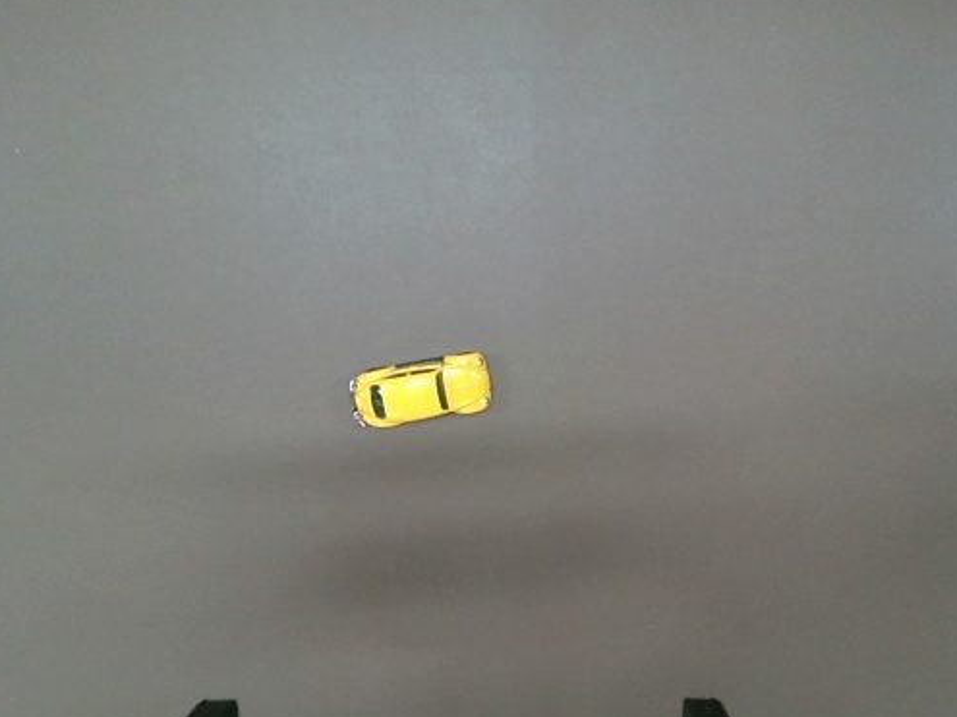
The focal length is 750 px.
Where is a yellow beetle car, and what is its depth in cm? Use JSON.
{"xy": [395, 395], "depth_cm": 57.1}
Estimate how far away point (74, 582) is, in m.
0.614
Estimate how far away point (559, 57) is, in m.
0.558
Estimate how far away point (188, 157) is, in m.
0.553
